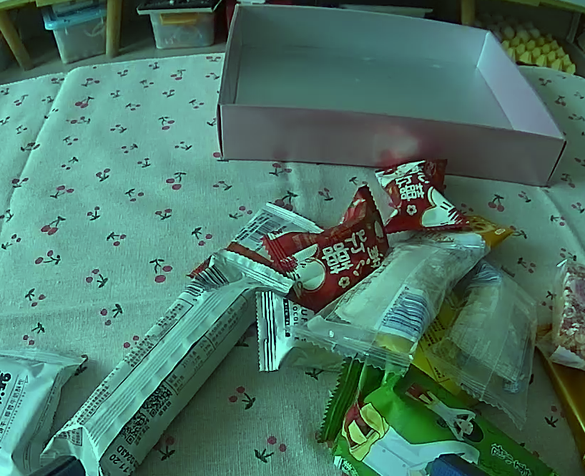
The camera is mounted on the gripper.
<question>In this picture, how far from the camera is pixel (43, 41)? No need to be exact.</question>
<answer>~120cm</answer>
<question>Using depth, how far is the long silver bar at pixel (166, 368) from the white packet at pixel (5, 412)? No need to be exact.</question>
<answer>~8cm</answer>
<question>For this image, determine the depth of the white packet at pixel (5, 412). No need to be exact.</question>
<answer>~21cm</answer>
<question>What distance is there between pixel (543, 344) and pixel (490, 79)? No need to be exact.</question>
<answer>~32cm</answer>
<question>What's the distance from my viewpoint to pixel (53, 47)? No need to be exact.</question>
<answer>~121cm</answer>
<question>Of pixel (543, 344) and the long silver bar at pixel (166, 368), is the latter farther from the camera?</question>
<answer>nope</answer>
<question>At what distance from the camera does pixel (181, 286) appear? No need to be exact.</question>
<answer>~29cm</answer>
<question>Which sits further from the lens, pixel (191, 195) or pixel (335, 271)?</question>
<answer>pixel (191, 195)</answer>
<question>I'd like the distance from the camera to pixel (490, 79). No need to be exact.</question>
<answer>~48cm</answer>
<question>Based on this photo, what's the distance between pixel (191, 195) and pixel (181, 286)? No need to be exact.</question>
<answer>~8cm</answer>
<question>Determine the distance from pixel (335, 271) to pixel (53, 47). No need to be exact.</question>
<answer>~124cm</answer>
